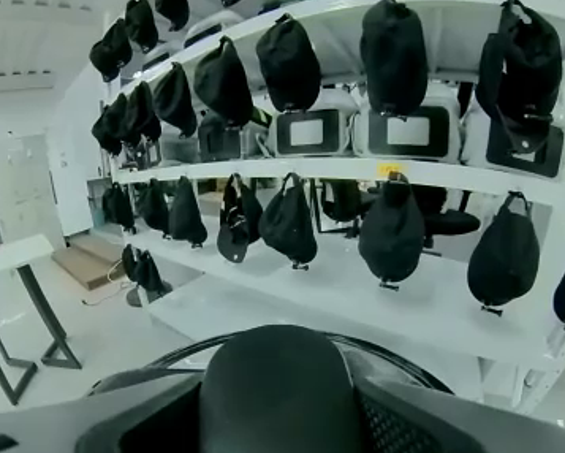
Q: Estimate the camera's range to pixel (178, 287). (Unit: mm) Just the number.
A: 1637
Q: pixel (233, 384) further from lens than pixel (421, 241)
Write 1 for yes and 0 for no.
A: 0
Q: Compute the depth of pixel (344, 216) in camera coordinates. (Unit: mm) Just the number.
A: 1961
Q: Measure pixel (100, 404) to pixel (72, 249), straight line. (Unit: mm) Just the number.
A: 4021
Q: Can you tell if pixel (72, 249) is more than 6000 mm away from the camera? Write 1 for yes and 0 for no.
A: 0
Q: Measure the straight-line distance from pixel (344, 216) to pixel (421, 241). (Unit: mm) Just the number.
A: 1502
Q: is pixel (254, 268) nearer to camera compared to pixel (100, 404)
Write 1 for yes and 0 for no.
A: 0
